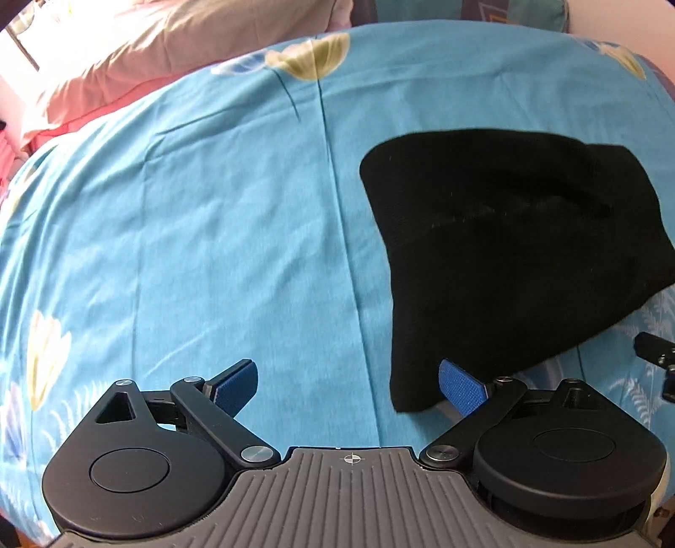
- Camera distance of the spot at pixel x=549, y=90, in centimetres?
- 29.2 centimetres
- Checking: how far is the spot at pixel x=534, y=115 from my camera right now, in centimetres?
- 28.0 centimetres
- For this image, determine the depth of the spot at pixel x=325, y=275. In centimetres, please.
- 24.8 centimetres
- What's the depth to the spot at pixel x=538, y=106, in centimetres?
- 28.3 centimetres
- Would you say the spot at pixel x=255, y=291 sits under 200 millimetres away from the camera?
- no
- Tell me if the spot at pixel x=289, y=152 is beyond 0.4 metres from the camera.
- no
